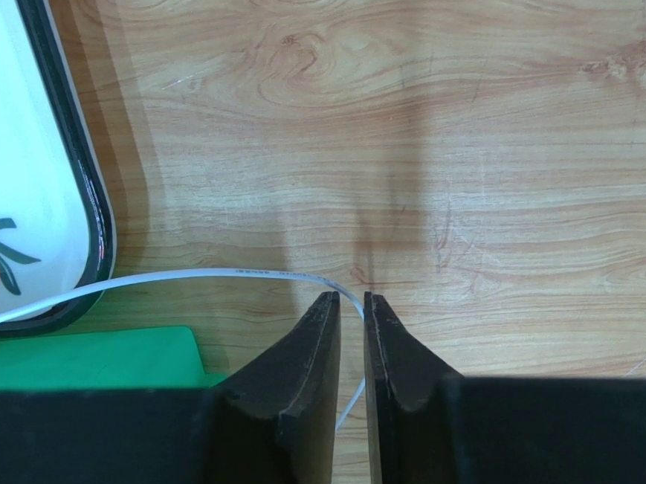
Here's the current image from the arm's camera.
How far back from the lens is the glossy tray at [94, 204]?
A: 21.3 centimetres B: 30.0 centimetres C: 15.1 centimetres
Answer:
C
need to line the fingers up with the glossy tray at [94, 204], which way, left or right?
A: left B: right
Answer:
A
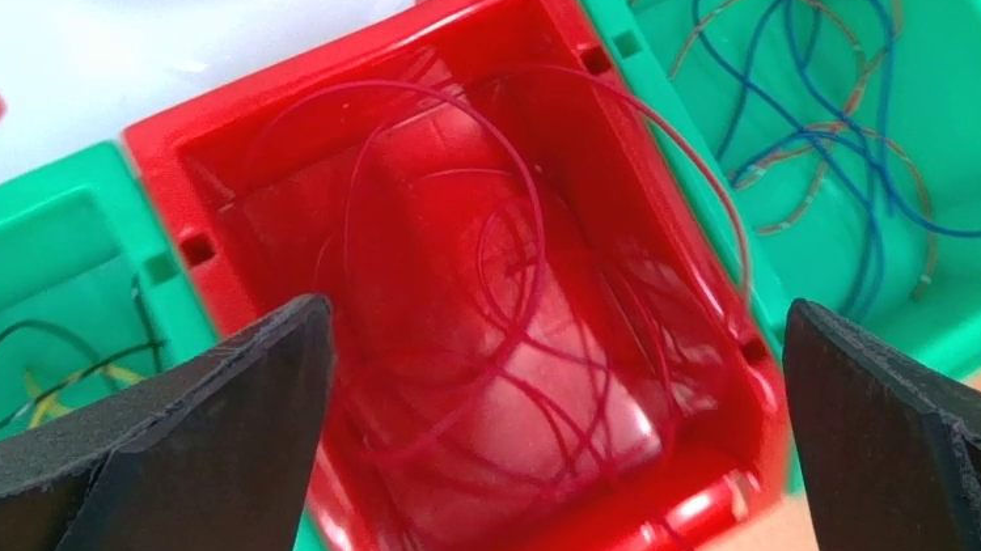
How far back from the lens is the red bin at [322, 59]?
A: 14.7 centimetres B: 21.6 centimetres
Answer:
B
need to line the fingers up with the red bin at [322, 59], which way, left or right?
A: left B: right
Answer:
A
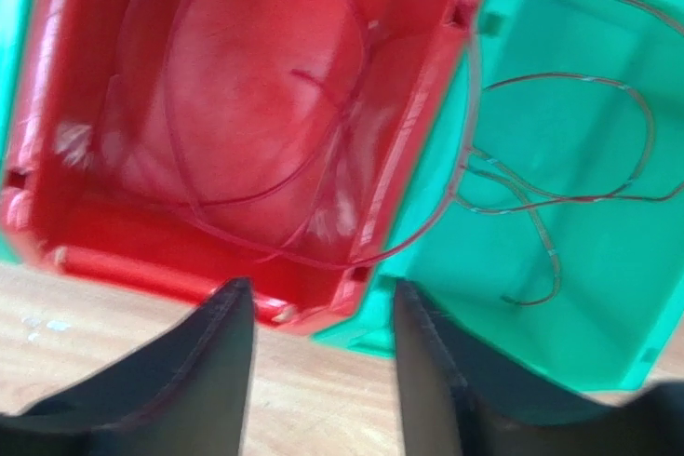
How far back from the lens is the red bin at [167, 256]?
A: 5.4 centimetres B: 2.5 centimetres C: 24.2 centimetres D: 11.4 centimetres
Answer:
C
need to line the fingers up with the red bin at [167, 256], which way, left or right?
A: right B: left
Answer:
B
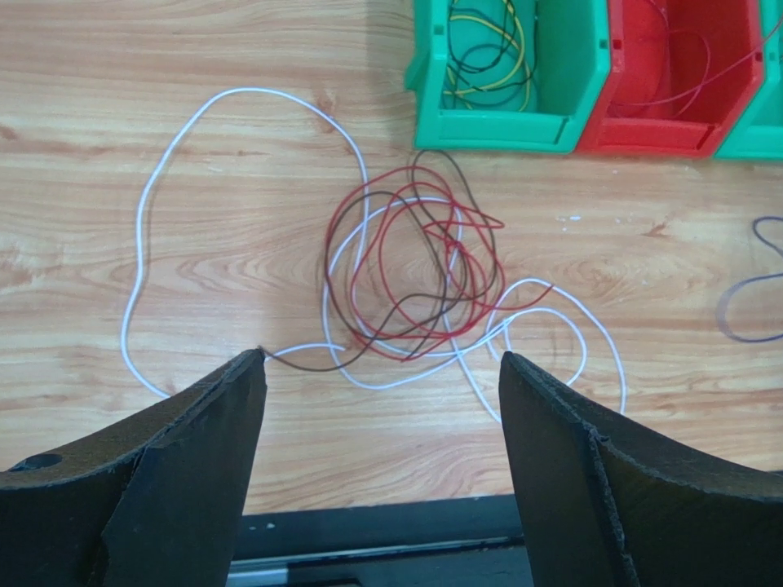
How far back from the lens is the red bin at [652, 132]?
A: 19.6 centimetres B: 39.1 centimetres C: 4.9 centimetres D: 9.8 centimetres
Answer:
B
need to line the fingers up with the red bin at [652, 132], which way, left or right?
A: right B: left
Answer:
A
